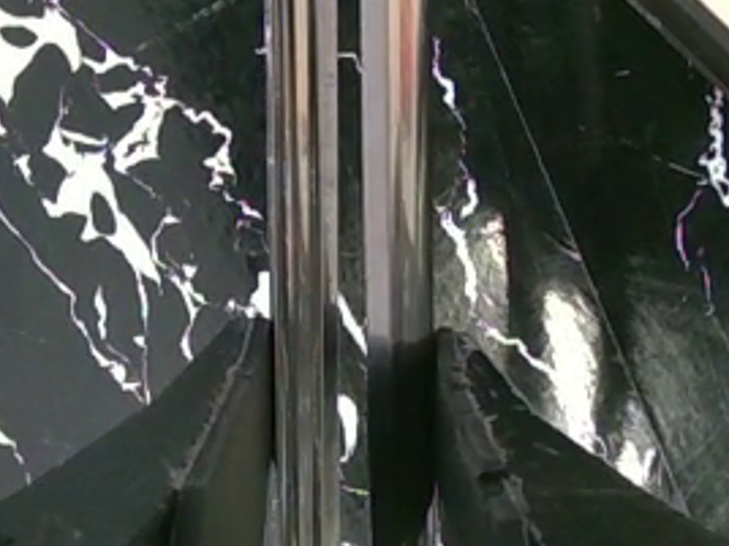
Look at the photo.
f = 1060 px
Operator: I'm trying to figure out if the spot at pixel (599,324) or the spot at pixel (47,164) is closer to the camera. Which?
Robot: the spot at pixel (599,324)
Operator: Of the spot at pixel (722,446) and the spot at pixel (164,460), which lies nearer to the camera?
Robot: the spot at pixel (164,460)
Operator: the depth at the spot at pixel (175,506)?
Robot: about 84 millimetres
